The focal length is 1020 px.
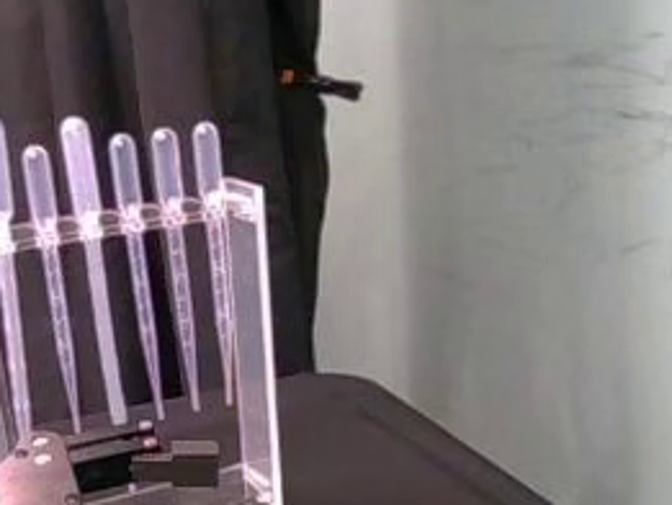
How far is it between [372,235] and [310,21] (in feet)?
1.172

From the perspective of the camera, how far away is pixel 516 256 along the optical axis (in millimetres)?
1113

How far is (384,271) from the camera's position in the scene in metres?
1.420

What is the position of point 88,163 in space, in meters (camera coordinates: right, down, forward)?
(-0.130, -0.047, 0.534)

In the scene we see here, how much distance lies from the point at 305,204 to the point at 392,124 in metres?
0.183

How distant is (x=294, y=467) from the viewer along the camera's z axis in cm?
65.6

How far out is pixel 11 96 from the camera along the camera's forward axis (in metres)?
1.080

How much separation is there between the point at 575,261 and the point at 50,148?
21.37 inches

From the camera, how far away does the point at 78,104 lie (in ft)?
3.266

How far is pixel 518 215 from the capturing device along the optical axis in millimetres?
1100

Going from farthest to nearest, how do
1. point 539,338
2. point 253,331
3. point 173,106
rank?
point 539,338, point 173,106, point 253,331

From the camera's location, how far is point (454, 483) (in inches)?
24.58

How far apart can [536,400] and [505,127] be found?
0.935ft

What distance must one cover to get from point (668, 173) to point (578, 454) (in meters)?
0.313

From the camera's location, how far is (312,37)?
46.72 inches

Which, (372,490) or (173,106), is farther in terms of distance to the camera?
(173,106)

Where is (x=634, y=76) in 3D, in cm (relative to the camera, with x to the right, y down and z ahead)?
(24.2, -14.1, 91.5)

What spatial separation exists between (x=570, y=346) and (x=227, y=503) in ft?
1.759

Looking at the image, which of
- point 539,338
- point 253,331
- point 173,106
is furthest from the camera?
point 539,338

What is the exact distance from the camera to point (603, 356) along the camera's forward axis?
39.19 inches

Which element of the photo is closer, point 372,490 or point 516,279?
point 372,490

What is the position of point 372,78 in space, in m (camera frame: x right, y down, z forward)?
(0.041, -0.218, 1.373)

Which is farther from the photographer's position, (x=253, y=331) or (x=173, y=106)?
(x=173, y=106)
